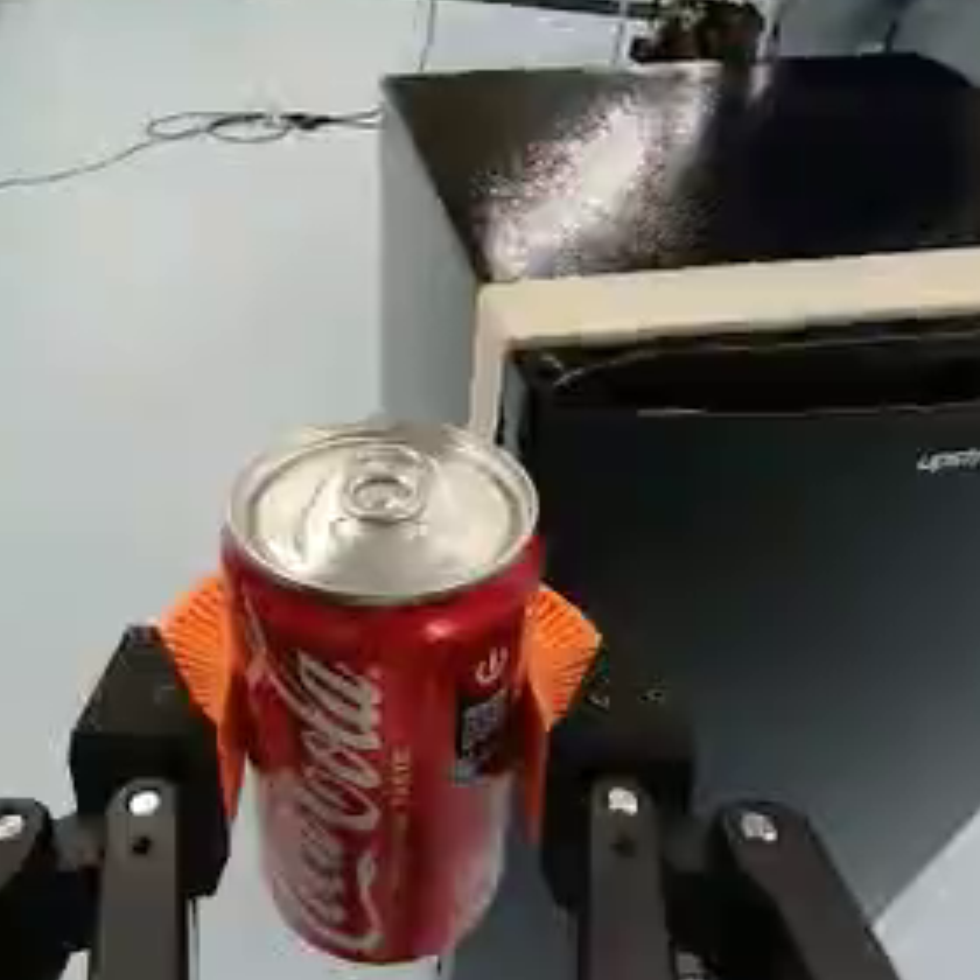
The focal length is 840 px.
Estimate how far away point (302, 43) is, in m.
3.532
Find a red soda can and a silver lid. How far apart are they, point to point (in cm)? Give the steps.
Red soda can: pixel (351, 754), depth ≈ 14.5 cm
Silver lid: pixel (369, 512), depth ≈ 14.4 cm
Offset in the image plane ≈ 4.2 cm
Depth offset = 14.5 − 14.4 = 0.1 cm
Straight-line distance = √(offset in the image plane² + depth offset²) = √(4.2² + 0.1²) = 4.2 cm
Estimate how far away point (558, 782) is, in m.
0.135
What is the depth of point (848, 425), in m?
0.377
